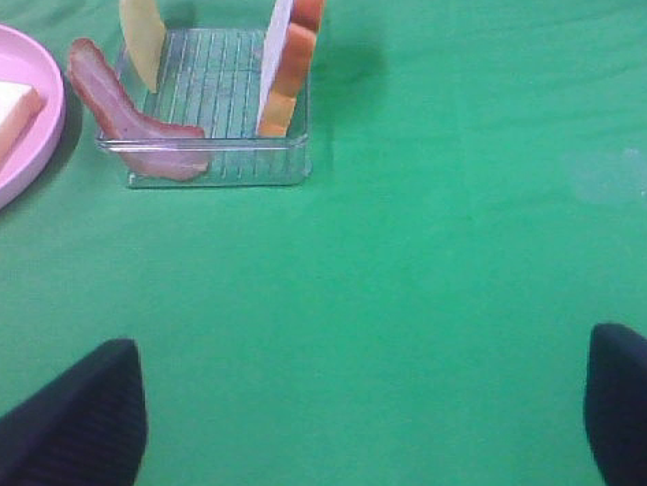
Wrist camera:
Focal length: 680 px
what is distance of the surface at (618,66) to the camera
Round it. The depth is 0.53 meters.
Farther one, the surface at (380,259) or the surface at (636,366)? The farther one is the surface at (380,259).
what's the real distance the surface at (497,32) to the surface at (636,366)
Round it. My estimate is 0.51 meters.
If I'm looking through this camera, how far away is the surface at (497,32)? Round it. Looks like 0.56 meters.
